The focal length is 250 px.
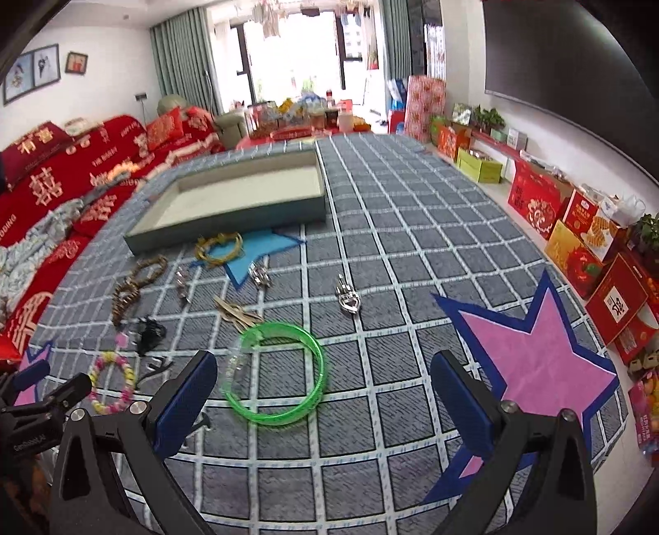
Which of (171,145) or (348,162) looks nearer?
(348,162)

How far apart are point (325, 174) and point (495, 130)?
2272 mm

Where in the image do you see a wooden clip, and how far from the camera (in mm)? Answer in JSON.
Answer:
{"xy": [239, 313], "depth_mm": 209}

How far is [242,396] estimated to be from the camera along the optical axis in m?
0.157

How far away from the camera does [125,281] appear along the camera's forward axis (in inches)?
10.31

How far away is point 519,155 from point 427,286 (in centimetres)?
197.6

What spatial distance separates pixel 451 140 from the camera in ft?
6.017

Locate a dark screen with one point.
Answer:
(556, 54)

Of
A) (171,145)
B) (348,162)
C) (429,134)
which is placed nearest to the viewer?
(348,162)

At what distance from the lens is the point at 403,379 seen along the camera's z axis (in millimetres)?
156

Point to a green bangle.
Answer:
(276, 373)

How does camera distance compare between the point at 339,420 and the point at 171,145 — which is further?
the point at 171,145

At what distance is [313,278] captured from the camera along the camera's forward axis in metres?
0.231

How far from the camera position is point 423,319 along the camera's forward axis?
0.187 m

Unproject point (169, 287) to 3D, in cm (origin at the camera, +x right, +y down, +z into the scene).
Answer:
(-16.8, 0.7, 24.3)

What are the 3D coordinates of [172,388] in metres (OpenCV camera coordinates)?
(-0.052, 0.038, 0.072)

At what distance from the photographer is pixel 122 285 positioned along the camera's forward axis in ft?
0.775

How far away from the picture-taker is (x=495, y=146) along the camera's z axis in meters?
1.463

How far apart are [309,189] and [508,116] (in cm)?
236.6

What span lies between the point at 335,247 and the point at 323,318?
0.292 ft
